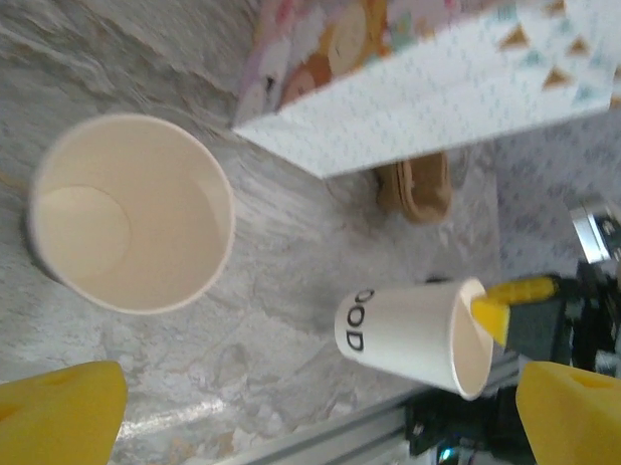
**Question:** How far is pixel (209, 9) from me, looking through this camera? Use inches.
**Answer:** 13.1 inches

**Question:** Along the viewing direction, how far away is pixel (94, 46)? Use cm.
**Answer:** 26.6 centimetres

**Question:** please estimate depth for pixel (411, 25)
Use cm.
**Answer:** 21.7 centimetres

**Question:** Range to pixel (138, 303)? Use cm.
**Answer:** 17.2 centimetres

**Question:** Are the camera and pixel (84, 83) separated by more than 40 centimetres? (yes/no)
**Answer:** no

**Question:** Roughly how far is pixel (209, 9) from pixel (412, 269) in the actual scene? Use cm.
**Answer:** 37.8 centimetres

